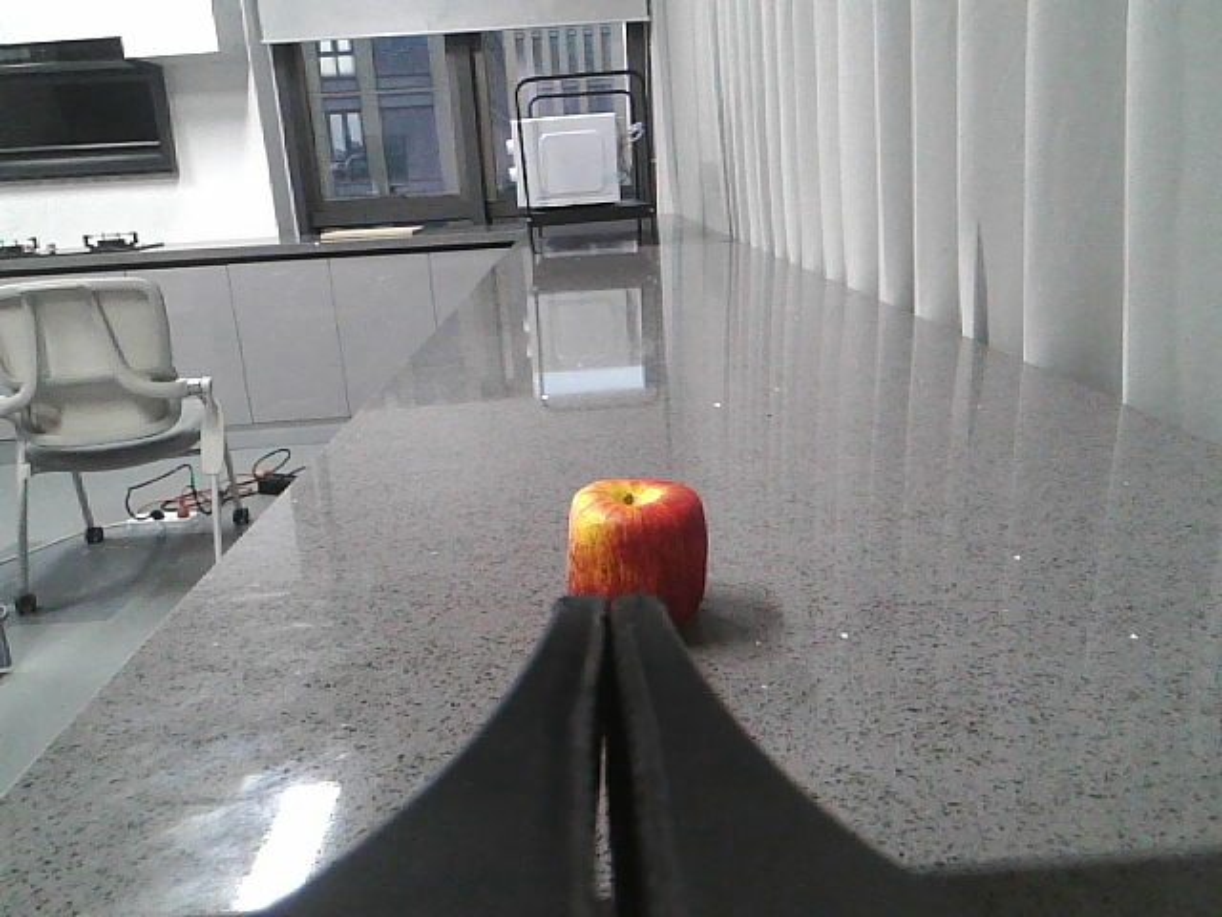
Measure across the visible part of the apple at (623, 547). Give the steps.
Actual size ≈ 6.2 cm
Edge pixels: (567, 544), (705, 553)
Apparent size = sqrt((705 - 567)^2 + (553 - 544)^2) = 138 px
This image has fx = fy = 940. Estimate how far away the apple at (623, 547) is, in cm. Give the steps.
Distance from the camera = focal length * actual size / apparent size = 940 * 6.2 / 138 = 42.2 cm
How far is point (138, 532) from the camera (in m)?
3.180
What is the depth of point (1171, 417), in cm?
76.7
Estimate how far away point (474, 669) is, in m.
0.417
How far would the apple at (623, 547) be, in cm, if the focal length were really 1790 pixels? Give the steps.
Distance from the camera = focal length * actual size / apparent size = 1790 * 6.2 / 138 = 80.4 cm
